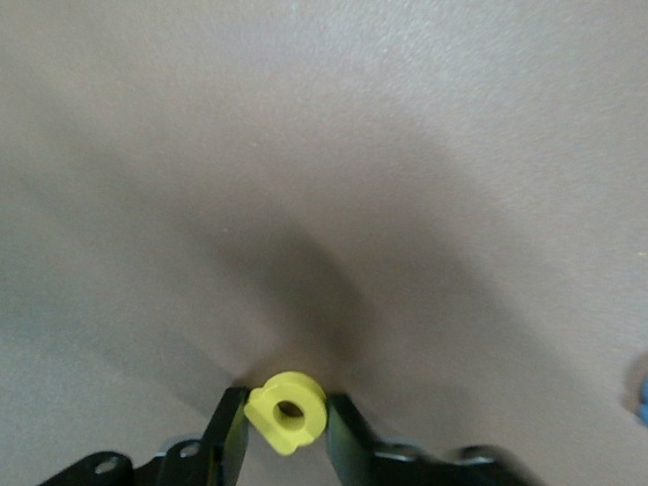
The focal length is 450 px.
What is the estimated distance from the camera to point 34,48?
0.125 meters

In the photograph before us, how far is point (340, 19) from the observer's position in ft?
0.388

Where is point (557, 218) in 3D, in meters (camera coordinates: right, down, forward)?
(0.067, -0.007, 0.129)

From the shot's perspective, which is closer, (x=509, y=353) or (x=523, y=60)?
(x=523, y=60)

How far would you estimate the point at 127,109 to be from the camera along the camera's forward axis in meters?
0.128

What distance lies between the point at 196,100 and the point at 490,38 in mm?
81

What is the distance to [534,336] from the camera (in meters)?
0.139

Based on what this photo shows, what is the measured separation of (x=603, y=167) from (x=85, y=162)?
5.89 inches

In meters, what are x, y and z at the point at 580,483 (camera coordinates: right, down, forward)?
(0.088, 0.082, 0.153)

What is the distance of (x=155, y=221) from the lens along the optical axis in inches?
5.41

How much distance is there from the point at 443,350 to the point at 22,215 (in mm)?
141

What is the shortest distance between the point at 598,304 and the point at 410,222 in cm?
6.2

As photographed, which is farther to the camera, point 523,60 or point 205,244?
point 205,244

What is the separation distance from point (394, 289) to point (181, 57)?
0.091 m

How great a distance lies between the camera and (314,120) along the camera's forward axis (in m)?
0.126

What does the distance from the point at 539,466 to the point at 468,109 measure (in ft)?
0.400

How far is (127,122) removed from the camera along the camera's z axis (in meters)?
0.130

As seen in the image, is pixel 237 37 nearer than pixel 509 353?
Yes

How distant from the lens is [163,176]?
5.25 inches

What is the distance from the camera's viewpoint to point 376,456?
11.3cm

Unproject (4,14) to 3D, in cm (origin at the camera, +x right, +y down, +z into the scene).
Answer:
(-9.0, -6.4, 12.3)
